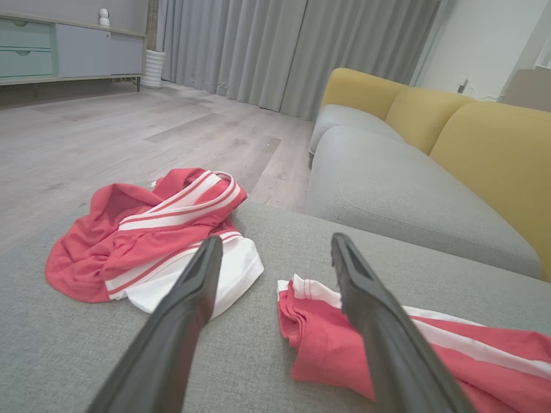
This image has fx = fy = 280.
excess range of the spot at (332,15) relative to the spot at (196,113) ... 68 centimeters.
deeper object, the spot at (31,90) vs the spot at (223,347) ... The spot at (31,90).
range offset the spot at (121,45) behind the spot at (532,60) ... 80 centimeters.
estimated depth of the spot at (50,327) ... 21 centimeters.
